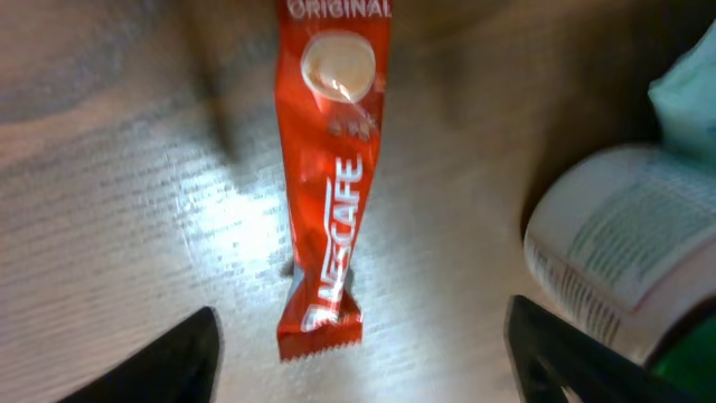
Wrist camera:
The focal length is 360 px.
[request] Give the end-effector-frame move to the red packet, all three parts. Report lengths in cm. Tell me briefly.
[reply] Approximately 0.5 cm left, 6.4 cm up and 1.2 cm forward.
